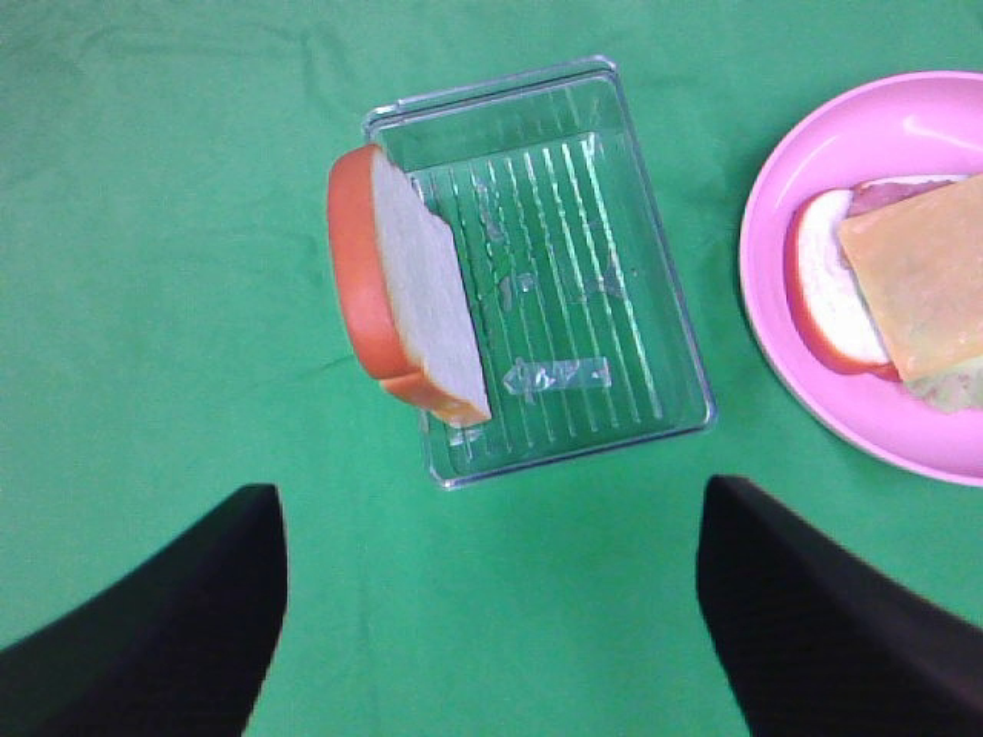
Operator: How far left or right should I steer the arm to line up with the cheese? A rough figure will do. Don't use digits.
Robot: twenty-one centimetres right
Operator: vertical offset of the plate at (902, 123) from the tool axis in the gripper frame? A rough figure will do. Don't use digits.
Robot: three centimetres up
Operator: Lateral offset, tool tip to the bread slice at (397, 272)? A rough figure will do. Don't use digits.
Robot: three centimetres left
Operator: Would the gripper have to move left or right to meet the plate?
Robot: right
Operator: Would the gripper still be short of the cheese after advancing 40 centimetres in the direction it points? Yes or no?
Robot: no
